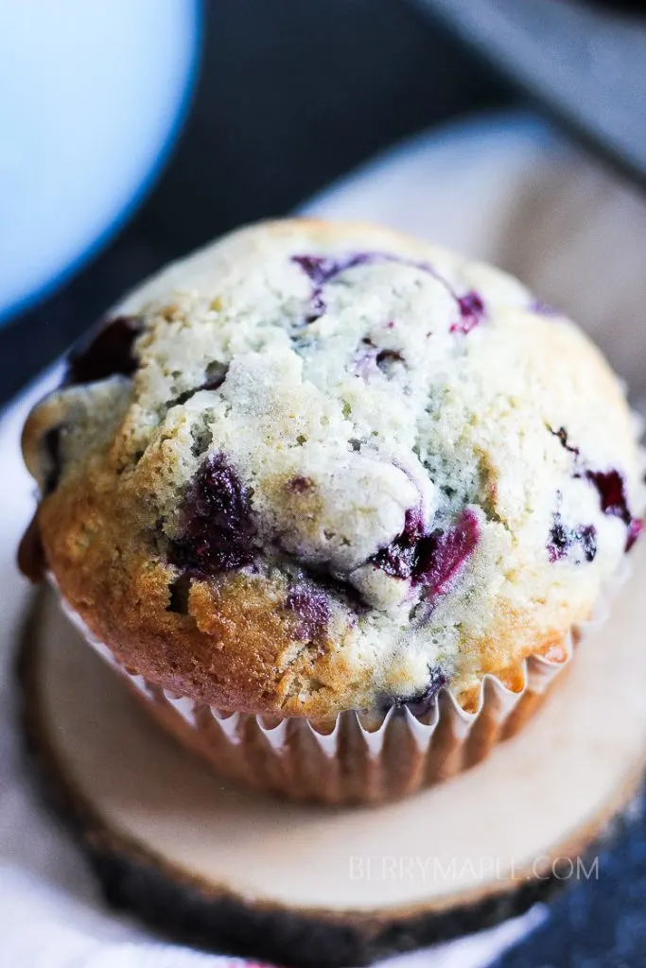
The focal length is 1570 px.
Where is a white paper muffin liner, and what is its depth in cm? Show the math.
Position in the image: (354, 734)
Endpoints: (167, 731), (539, 703)
Size in pixels = √((539 - 167)² + (731 - 703)²) = 373 px
True size ≈ 4.9 cm
Depth = focal length × true size / size in pixels = 1570 × 4.9 / 373 = 20.6 cm
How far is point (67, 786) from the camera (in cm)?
21.7
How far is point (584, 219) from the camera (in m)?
0.275
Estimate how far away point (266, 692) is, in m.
0.191
